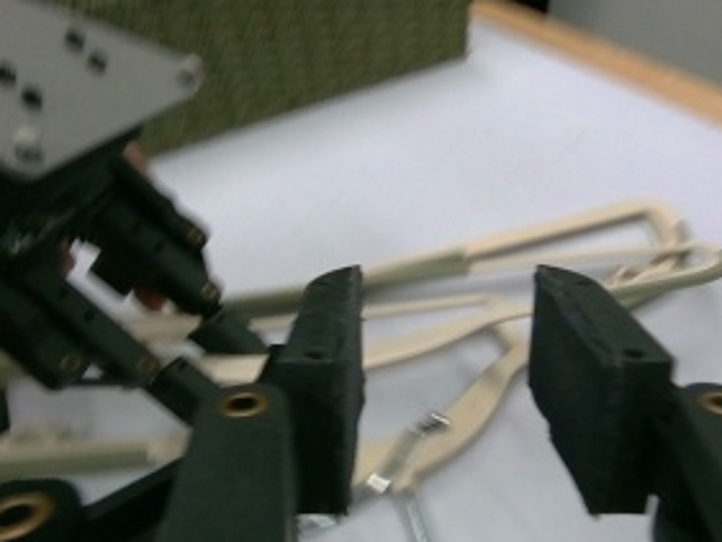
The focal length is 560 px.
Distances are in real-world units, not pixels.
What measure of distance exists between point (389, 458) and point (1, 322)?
5.87 inches

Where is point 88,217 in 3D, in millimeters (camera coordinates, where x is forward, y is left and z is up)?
(202, 95, 19)

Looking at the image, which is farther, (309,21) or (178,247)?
(309,21)

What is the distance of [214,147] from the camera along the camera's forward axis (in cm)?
45.5

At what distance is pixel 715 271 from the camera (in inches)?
11.22

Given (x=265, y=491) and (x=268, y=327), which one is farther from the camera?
(x=268, y=327)

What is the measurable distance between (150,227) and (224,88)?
25.9 cm

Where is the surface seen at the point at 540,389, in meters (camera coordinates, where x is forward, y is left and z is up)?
(0.095, -0.032, -0.021)

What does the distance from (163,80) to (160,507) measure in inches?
5.17

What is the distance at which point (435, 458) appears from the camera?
23.3cm

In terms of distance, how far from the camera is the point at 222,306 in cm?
22.0

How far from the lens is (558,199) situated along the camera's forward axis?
36.2 cm

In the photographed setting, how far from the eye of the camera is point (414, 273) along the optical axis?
0.317m

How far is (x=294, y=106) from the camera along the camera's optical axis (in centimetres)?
47.7

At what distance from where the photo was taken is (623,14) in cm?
152.0

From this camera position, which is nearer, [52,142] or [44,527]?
[44,527]

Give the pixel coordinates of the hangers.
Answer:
(576,265)
